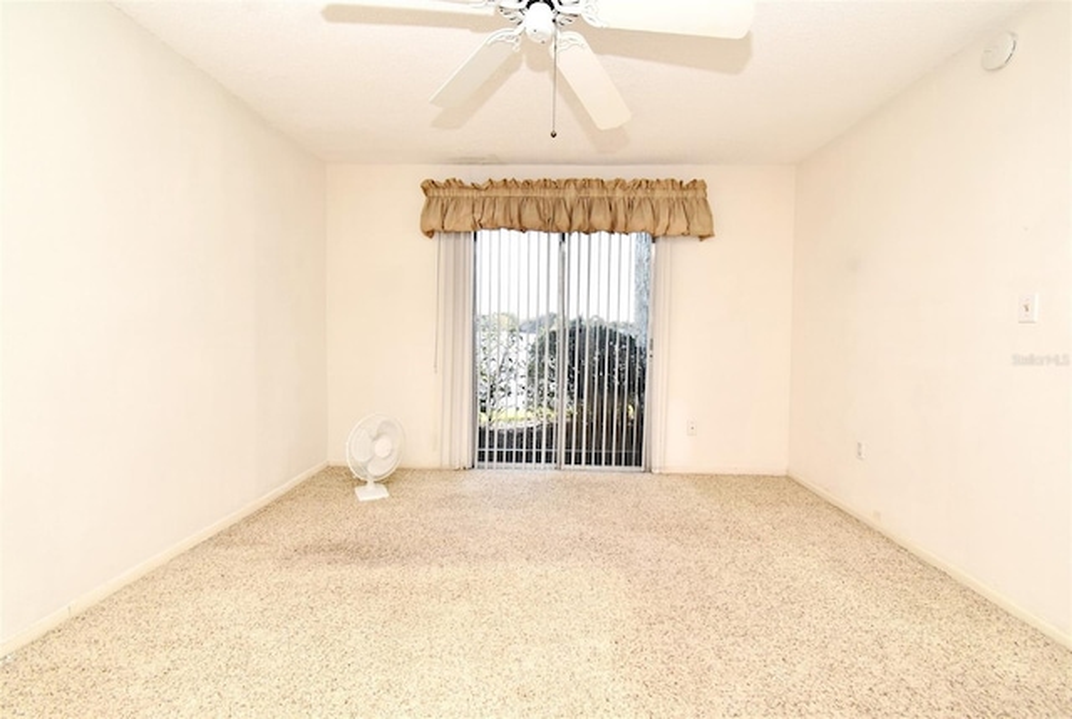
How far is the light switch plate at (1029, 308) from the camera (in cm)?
174.7
